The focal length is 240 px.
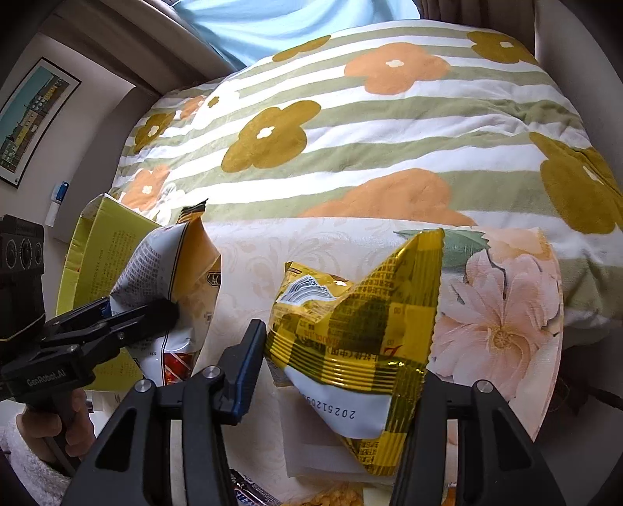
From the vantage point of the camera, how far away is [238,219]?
0.450m

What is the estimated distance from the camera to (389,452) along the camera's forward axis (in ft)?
0.189

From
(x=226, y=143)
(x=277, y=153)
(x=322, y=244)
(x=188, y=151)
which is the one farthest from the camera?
(x=188, y=151)

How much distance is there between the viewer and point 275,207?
41.6 cm

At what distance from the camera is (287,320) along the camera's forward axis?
9.8cm

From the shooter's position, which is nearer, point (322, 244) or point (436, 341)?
point (436, 341)

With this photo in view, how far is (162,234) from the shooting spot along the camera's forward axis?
0.319 feet

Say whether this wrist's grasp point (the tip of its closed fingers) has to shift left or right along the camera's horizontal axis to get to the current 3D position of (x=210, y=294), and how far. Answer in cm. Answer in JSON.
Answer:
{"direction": "left", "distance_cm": 5.6}

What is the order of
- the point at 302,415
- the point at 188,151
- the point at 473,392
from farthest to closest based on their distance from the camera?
1. the point at 188,151
2. the point at 302,415
3. the point at 473,392

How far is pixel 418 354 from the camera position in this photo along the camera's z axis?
0.196ft

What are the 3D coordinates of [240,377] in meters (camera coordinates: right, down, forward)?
(-0.026, 0.040, 0.076)

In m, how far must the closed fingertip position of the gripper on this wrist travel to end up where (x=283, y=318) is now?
0.034

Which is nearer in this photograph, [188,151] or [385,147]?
[385,147]

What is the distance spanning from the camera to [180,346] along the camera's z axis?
0.104 metres

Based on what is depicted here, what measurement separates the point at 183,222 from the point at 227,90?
3.100ft

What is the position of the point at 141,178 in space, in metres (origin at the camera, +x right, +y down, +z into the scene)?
(-0.697, -0.354, 0.749)

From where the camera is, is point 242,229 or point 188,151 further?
point 188,151

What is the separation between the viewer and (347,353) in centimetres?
7.4

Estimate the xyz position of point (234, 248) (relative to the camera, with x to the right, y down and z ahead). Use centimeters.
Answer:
(-7.1, -1.5, 21.4)

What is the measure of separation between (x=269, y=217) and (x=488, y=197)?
1.129 feet

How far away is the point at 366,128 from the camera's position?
0.402 m

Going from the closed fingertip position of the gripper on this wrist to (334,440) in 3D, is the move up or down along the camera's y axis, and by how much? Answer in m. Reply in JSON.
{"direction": "down", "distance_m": 0.055}

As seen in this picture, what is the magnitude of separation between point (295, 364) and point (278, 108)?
0.644 metres

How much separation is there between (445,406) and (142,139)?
1.401 metres

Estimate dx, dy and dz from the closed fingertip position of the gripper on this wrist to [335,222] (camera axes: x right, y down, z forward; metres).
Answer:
(0.017, -0.070, 0.055)

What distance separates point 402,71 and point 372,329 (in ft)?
1.995

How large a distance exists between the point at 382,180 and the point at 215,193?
1.300ft
